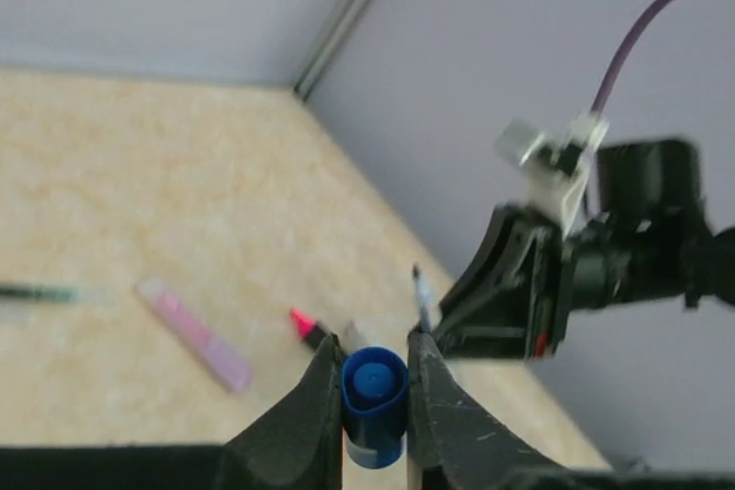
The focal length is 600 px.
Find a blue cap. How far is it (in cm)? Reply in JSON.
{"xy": [375, 402], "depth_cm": 12.3}
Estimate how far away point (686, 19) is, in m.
0.655
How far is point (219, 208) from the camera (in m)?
0.615
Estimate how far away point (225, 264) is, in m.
0.565
